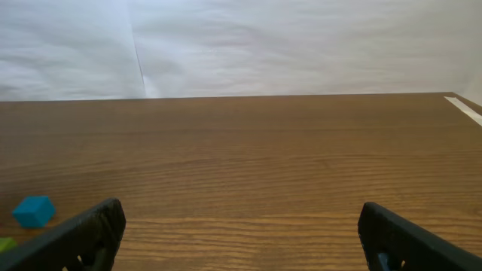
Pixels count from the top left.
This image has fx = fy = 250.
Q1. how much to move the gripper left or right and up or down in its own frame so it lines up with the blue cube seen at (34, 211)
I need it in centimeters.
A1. You'd move 24.8cm to the left and 14.2cm down.

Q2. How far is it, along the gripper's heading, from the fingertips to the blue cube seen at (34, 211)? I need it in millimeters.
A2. Still 137mm.

